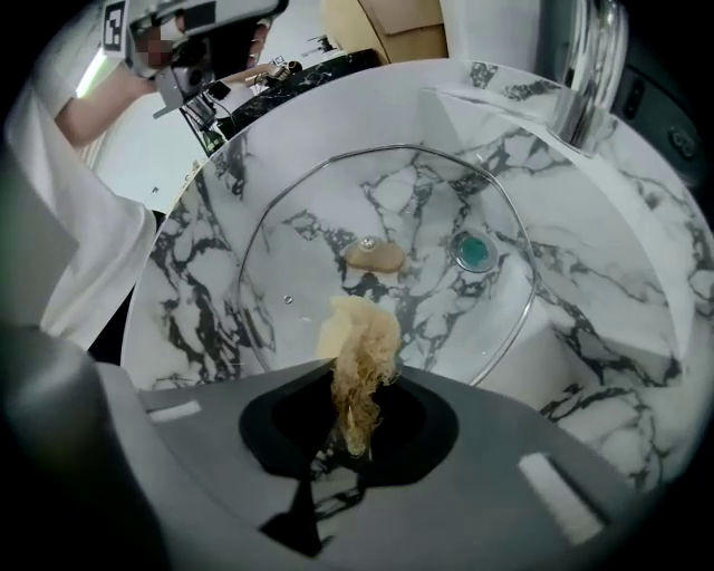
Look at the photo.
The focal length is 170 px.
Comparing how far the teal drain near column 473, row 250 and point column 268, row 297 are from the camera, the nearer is the teal drain near column 473, row 250.
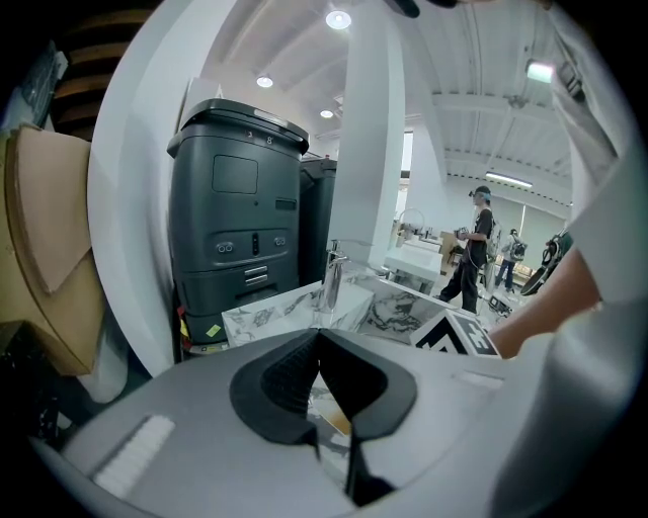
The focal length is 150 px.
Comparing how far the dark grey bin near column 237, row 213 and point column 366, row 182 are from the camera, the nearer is the dark grey bin near column 237, row 213.
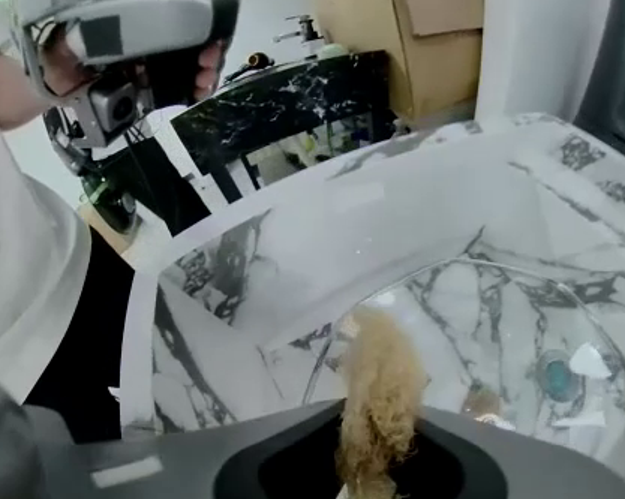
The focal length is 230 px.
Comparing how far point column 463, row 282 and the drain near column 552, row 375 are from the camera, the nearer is the drain near column 552, row 375.
